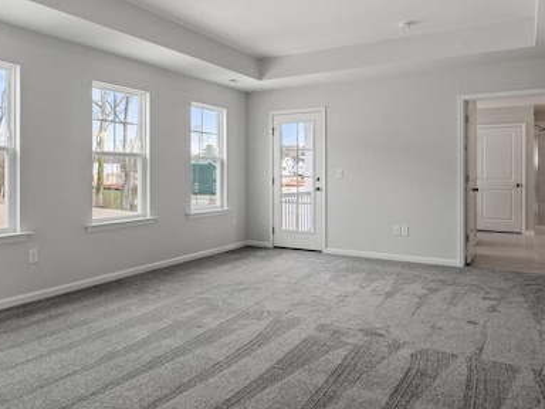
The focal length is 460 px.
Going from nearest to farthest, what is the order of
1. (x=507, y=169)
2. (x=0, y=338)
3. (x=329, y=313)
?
(x=0, y=338) → (x=329, y=313) → (x=507, y=169)

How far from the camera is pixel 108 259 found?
481 centimetres

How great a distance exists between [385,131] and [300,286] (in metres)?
2.50

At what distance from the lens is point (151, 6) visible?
419 cm

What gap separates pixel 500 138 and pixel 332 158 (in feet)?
13.8

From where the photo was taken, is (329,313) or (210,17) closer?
(329,313)

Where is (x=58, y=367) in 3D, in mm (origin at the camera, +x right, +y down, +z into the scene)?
(-1259, 952, 2751)

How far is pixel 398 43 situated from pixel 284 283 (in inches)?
118

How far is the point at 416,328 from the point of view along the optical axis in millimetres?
3390

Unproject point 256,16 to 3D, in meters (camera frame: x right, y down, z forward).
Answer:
(-0.16, -1.89, 4.46)

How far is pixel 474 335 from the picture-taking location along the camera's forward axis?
3.25 metres

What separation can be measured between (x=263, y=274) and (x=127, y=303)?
5.23 feet

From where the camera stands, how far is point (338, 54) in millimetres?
5519

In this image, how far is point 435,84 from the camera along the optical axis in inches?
219

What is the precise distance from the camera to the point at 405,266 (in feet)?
18.2

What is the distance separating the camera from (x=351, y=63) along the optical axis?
17.8ft

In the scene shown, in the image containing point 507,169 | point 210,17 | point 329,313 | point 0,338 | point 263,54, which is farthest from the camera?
point 507,169

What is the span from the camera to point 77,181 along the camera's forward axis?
444 cm

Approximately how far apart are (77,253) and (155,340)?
5.82ft

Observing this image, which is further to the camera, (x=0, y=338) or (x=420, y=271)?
(x=420, y=271)

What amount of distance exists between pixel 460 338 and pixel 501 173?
21.0 ft

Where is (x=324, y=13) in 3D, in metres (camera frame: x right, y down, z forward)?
(0.51, -1.88, 4.38)

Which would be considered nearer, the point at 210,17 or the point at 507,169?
the point at 210,17
